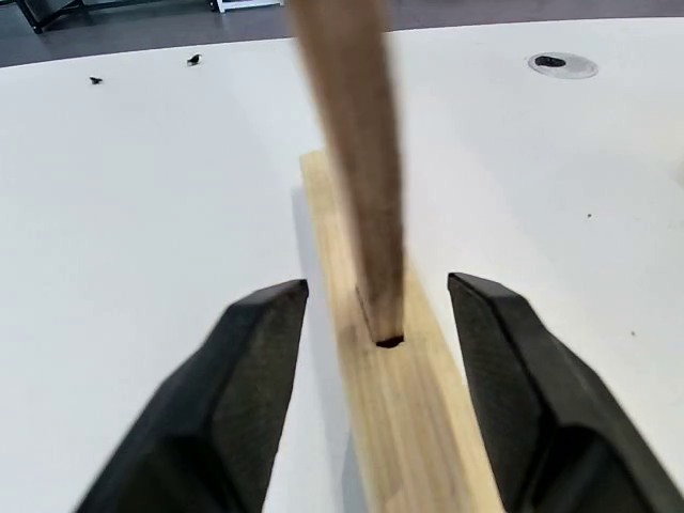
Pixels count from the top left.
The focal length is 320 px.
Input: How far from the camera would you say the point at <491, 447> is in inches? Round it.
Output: 3 inches.
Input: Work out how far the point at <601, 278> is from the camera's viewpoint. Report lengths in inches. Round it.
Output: 7 inches.
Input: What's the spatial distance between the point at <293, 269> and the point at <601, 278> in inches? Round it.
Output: 7 inches.
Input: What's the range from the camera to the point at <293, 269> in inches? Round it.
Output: 7 inches.
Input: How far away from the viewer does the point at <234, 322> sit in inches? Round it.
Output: 3 inches.
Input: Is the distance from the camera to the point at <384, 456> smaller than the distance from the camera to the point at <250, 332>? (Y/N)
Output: N.
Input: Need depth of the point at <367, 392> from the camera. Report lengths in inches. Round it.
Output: 4 inches.
